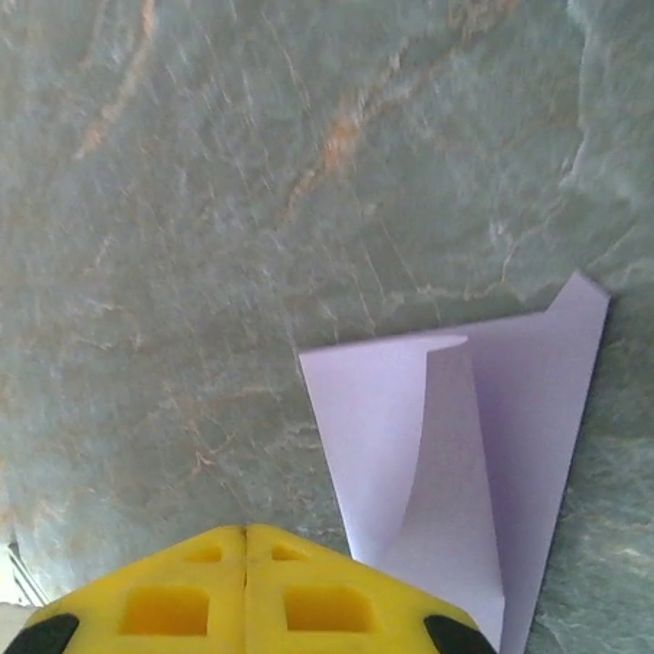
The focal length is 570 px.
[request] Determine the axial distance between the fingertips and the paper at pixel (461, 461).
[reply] 25 mm
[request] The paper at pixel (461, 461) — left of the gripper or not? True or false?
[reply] false
